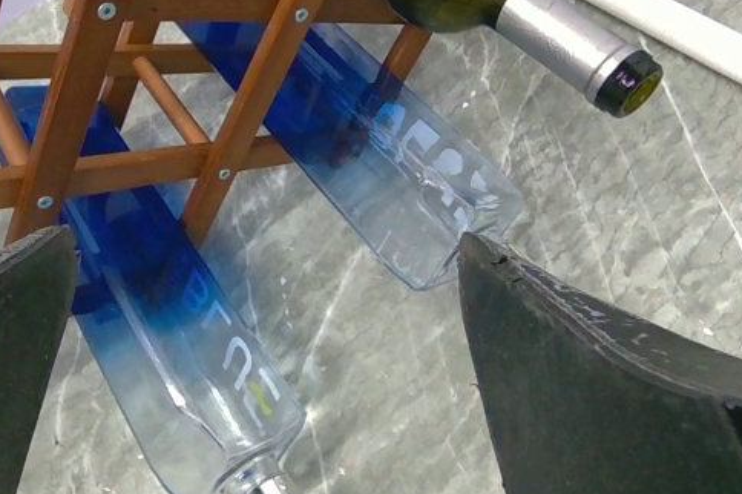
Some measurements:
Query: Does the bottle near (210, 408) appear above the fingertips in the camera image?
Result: No.
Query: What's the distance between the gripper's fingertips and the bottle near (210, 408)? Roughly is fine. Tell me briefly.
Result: The fingertips are 19 cm from the bottle near (210, 408).
